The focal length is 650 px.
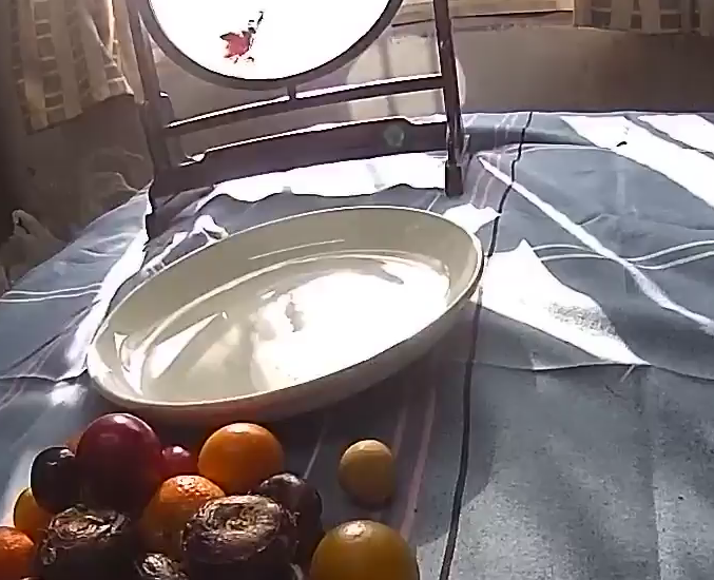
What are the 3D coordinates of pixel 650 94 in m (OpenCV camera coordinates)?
(0.545, -0.407, 1.146)

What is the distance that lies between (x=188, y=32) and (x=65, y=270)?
0.283 metres

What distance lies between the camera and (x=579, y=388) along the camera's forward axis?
301 millimetres

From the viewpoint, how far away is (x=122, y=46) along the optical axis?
1.399 meters

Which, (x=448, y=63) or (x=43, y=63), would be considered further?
(x=43, y=63)

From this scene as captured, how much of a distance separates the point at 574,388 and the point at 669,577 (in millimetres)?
124

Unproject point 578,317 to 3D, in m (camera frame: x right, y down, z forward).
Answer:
(0.127, 0.014, 0.360)

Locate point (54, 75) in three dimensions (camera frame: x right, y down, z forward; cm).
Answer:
(-69.1, -50.2, 129.8)

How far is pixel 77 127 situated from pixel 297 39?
1.073 metres

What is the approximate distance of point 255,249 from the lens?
51.0 cm

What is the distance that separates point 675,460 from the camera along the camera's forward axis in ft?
0.788

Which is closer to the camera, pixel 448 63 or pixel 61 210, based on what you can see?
pixel 448 63

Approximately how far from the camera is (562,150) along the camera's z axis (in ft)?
2.288

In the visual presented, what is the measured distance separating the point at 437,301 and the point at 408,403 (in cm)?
9.2

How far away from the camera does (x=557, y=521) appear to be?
226mm

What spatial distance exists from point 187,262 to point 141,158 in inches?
45.40

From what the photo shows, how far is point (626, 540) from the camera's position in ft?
0.686

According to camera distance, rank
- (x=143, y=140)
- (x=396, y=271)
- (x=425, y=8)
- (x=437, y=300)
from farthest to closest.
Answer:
(x=143, y=140) > (x=425, y=8) > (x=396, y=271) > (x=437, y=300)

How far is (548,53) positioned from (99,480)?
4.010 ft

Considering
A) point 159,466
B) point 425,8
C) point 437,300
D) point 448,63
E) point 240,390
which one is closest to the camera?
point 159,466

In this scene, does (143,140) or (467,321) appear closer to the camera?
(467,321)

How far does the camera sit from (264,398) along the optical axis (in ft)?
0.965

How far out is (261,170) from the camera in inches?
29.09
